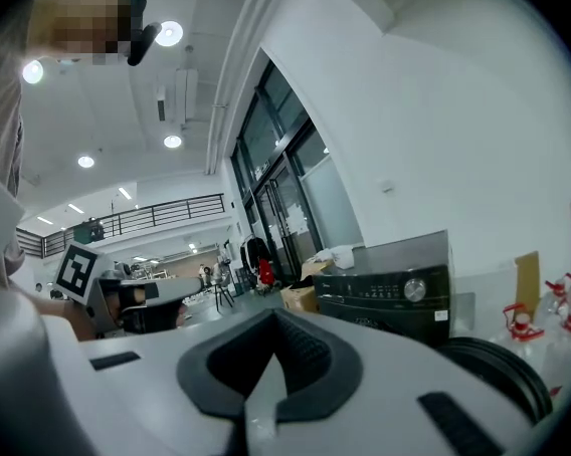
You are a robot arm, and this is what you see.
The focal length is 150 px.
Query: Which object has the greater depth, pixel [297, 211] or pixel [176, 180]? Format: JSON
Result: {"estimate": "pixel [176, 180]"}
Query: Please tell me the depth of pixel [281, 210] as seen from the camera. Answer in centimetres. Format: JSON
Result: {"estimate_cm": 311}
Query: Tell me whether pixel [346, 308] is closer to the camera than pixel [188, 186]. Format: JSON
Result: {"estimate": true}
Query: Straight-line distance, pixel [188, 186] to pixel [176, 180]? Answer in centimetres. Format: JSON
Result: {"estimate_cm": 56}
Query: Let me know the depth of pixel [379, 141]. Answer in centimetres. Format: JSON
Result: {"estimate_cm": 107}
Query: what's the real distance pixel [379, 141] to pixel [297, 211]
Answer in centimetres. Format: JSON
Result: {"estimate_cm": 178}
